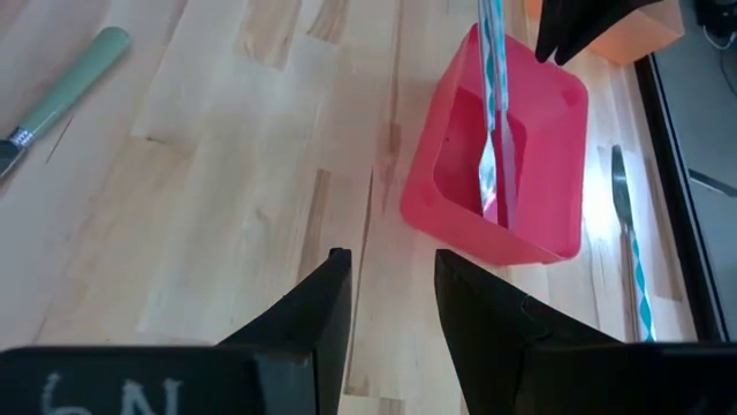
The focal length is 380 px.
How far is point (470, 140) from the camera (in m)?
0.357
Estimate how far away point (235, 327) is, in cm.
23.3
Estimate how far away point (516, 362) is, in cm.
6.4
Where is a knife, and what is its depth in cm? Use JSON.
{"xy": [620, 191], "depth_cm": 40.6}
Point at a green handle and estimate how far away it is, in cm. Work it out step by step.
Position in the image: (111, 42)
Edges: (26, 130), (122, 31)
Span in the image = sqrt((122 - 26)**2 + (130 - 31)**2) = 138 px
True span ~ 9.4 cm
Depth = focal length * true span / span in the image = 380 * 9.4 / 138 = 25.9 cm
